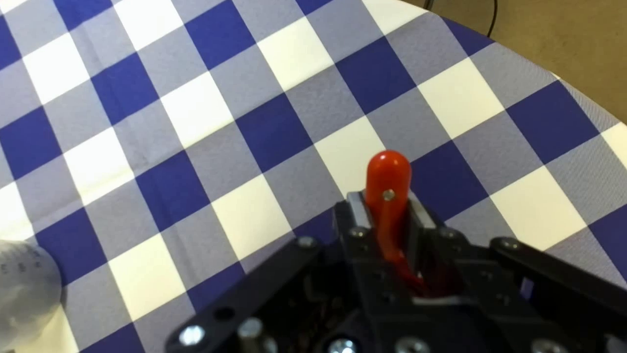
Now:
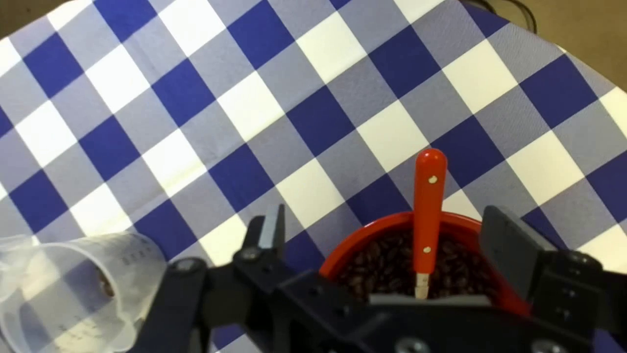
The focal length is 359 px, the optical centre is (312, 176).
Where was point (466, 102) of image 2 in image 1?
[443, 125]
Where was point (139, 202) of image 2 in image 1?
[49, 208]
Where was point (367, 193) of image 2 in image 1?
[319, 222]
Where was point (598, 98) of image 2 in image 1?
[600, 133]
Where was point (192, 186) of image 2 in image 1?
[113, 194]
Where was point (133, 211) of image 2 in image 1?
[39, 218]
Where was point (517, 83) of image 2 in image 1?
[503, 108]
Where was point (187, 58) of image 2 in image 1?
[136, 52]
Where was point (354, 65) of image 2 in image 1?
[318, 74]
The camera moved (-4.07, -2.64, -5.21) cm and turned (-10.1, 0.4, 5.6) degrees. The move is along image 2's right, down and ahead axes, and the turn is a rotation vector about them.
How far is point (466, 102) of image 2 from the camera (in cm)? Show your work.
Same point in image 1: (443, 125)
Lens distortion: small
Without the rotation = (443, 125) rotated by (10.1, -0.4, -5.6) degrees = (437, 45)
Disparity in y = 45 - 102 = -57 px
Pixels from centre = 45 - 176 = -131 px
Depth = (focal length * move down - pixels from centre * move ahead) / disparity = (359 * (-2.64) - (-131) * (-5.21)) / (-57) = (-947.76 - 682.51) / (-57) = -1630.27 / (-57) = 28.6 cm
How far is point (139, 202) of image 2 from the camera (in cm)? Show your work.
Same point in image 1: (49, 208)
Lens distortion: small
Without the rotation = (49, 208) rotated by (10.1, -0.4, -5.6) degrees = (48, 170)
Disparity in x = 48 - 139 = -91 px
Pixels from centre = 48 - 312 = -264 px
Depth = (focal length * move right - pixels from centre * move ahead) / disparity = (359 * (-4.07) - (-264) * (-5.21)) / (-91) = (-1461.13 - 1375.44) / (-91) = -2836.57 / (-91) = 31.2 cm
